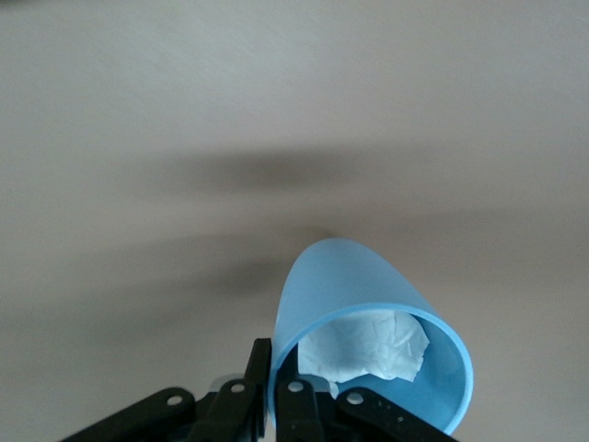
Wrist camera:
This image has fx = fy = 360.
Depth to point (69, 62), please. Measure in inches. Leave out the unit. 8.9
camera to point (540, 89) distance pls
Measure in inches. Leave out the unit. 10.5
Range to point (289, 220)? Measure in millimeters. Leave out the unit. 277
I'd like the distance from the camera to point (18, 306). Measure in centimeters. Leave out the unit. 27.5
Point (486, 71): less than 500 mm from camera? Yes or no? yes
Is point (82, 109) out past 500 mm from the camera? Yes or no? no
